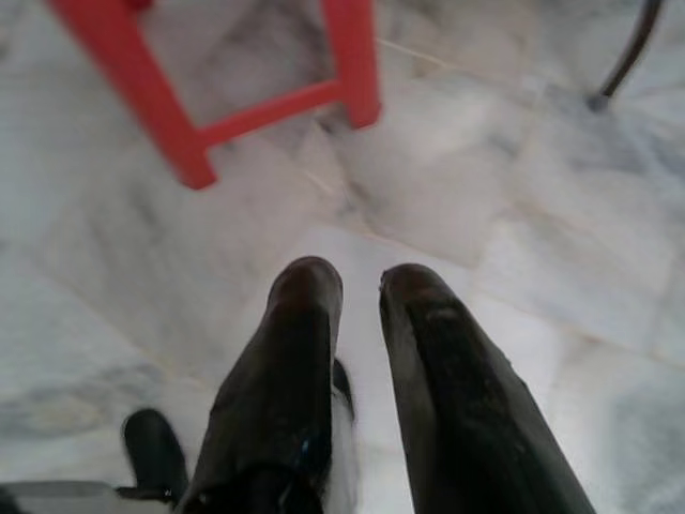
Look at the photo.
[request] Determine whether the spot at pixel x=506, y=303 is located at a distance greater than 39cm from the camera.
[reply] yes
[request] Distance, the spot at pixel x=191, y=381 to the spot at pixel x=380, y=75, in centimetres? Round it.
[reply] Best guess: 57cm.
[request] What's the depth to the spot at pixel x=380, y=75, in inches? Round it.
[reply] The camera is 28in from the spot at pixel x=380, y=75.
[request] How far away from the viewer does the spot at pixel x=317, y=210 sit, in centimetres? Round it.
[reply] Somewhere near 66cm.
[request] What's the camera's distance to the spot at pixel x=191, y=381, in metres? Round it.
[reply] That's 0.63m.
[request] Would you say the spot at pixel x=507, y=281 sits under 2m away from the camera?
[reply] yes
